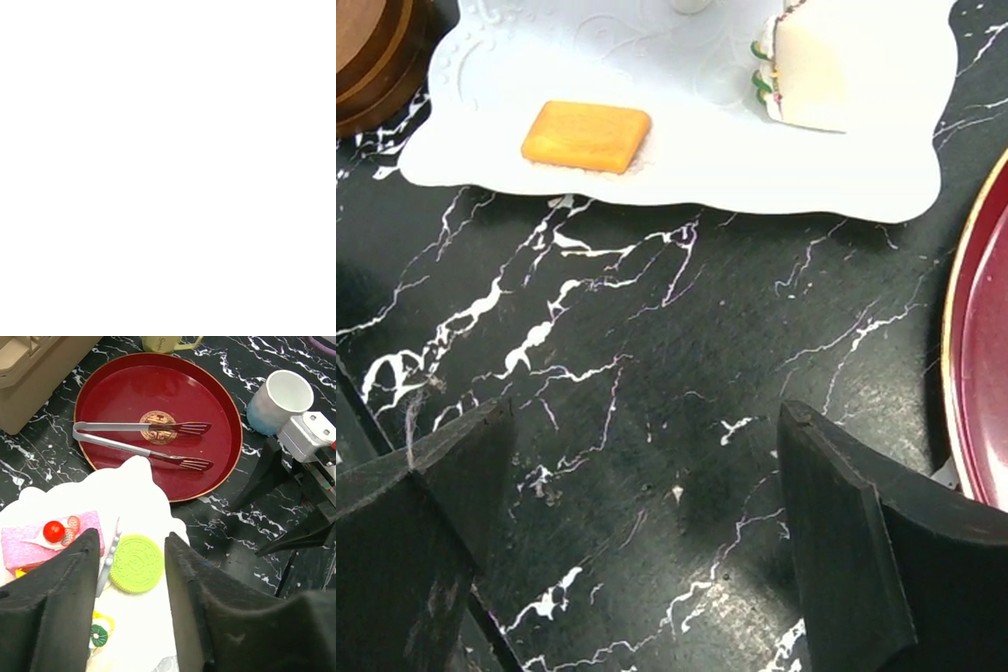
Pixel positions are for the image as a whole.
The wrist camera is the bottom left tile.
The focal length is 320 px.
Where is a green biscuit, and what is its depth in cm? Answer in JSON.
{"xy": [137, 563], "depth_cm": 23.3}
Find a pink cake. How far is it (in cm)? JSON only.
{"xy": [38, 537], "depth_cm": 19.6}
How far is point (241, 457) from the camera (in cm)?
59.2
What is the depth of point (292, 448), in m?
0.30
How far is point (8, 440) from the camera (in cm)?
53.1
